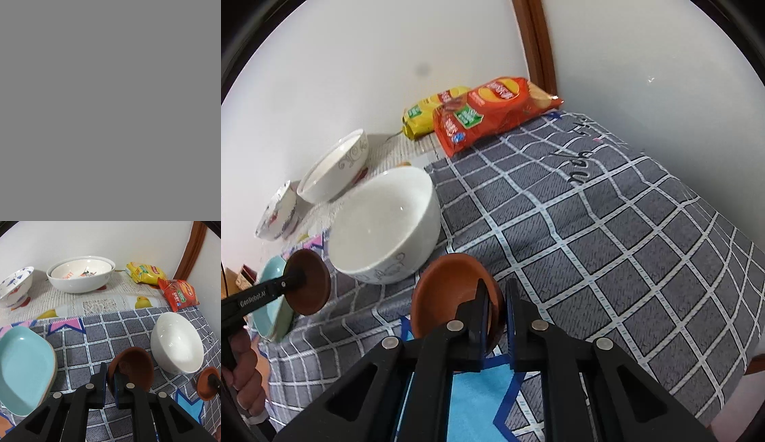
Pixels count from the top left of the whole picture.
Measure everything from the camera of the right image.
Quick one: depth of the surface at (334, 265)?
13.6 centimetres.
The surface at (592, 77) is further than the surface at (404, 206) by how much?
11.8 centimetres.
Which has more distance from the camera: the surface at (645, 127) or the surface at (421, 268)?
The surface at (645, 127).
